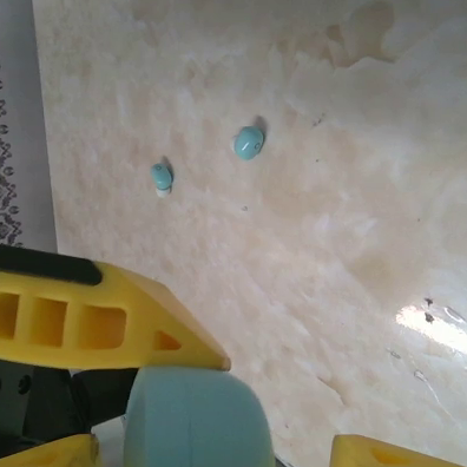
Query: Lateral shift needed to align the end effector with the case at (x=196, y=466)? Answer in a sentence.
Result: I need to move sideways to line up with the case at (x=196, y=466), and the move is 0.004 metres left.
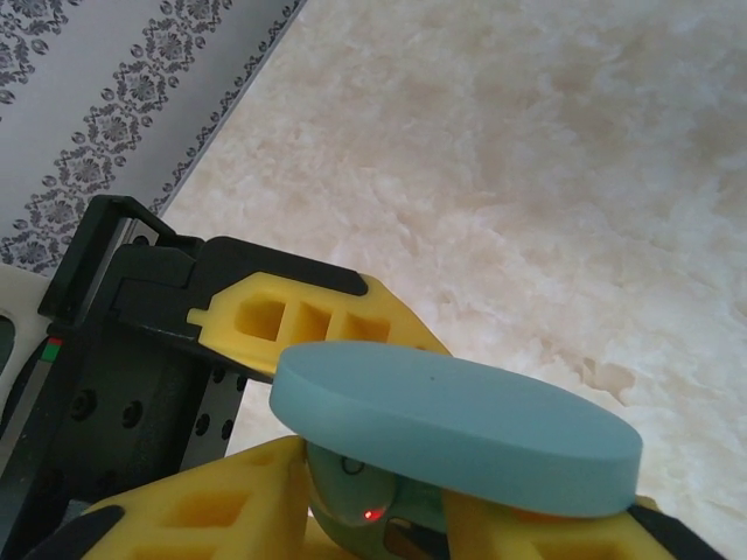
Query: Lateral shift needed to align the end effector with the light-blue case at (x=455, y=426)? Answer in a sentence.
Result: I need to move sideways to line up with the light-blue case at (x=455, y=426), and the move is 0.010 metres right.
